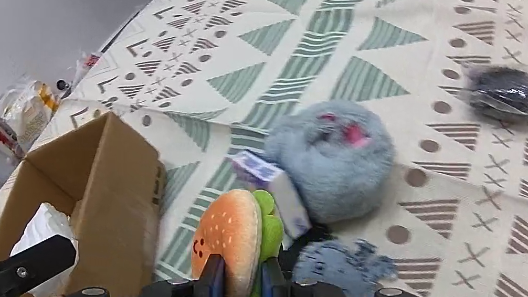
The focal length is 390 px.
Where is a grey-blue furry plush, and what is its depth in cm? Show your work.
Pixel: (333, 149)
Edge pixels: (302, 111), (375, 207)
Size in pixels = sqrt((375 - 302)^2 + (207 - 111)^2) = 121 px
Actual size: about 9.0 cm
Depth = focal length * actual size / size in pixels = 390 * 9.0 / 121 = 29.0 cm
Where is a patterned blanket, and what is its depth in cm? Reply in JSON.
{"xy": [488, 220], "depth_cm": 24.8}
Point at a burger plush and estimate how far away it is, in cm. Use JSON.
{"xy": [240, 227], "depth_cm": 13.4}
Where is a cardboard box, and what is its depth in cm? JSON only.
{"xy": [100, 172], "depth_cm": 32.6}
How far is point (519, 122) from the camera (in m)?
0.288
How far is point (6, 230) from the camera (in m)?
0.372
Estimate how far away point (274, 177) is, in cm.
26.5
